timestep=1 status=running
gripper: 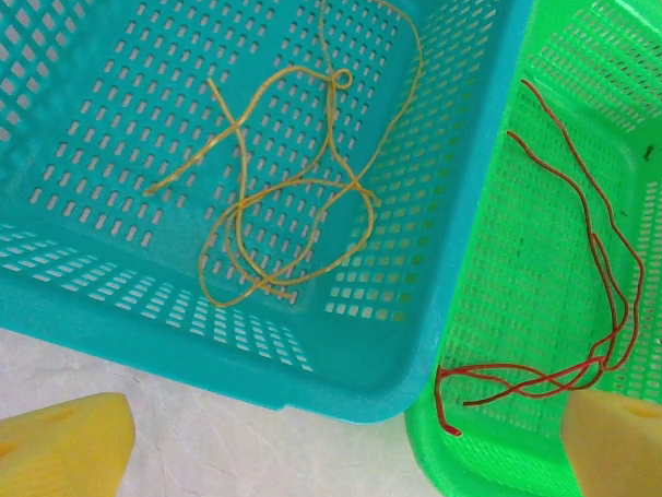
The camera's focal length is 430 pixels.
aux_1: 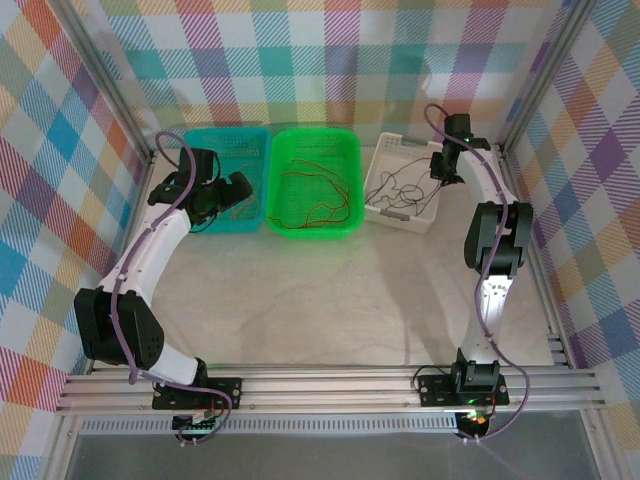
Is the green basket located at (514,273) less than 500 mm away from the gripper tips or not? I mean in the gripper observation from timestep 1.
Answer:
Yes
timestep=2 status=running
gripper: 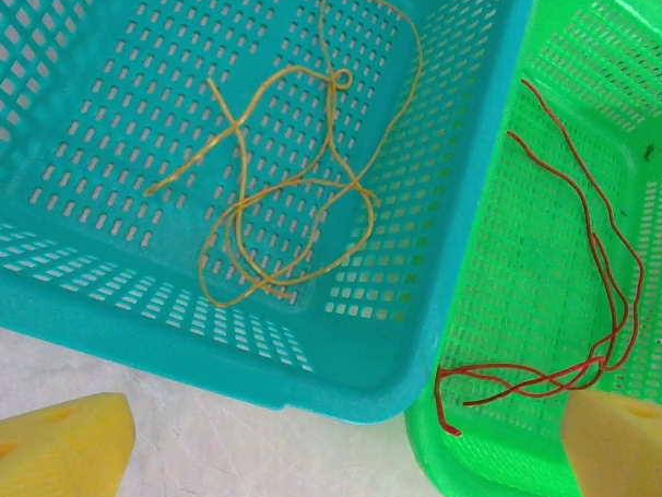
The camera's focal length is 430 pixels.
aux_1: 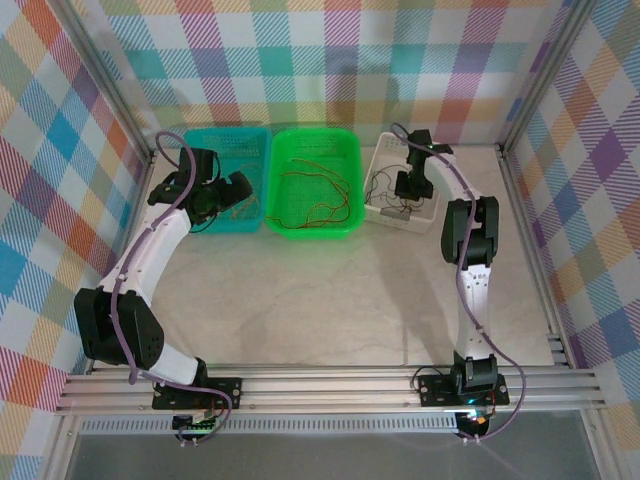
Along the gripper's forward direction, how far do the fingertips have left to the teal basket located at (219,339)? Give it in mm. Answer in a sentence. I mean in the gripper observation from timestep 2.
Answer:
Depth-wise, along the approach, the teal basket located at (219,339) lies in front of the fingers by 81 mm.
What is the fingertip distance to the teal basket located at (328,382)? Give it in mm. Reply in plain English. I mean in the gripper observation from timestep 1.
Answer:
Straight-line range from the fingertips to the teal basket located at (328,382): 95 mm.
